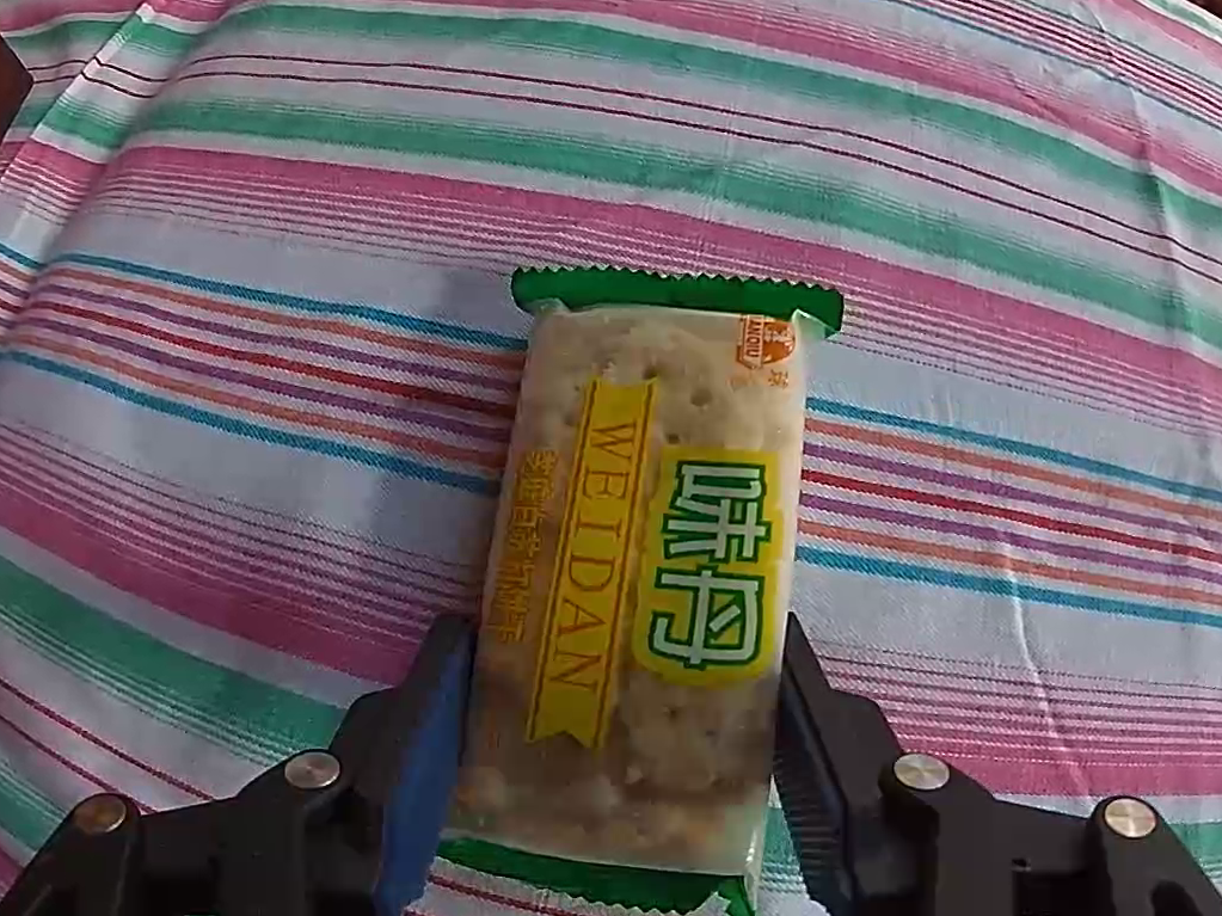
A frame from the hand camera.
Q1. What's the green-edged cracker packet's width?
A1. about 46 mm

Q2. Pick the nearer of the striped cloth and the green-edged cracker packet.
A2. the green-edged cracker packet

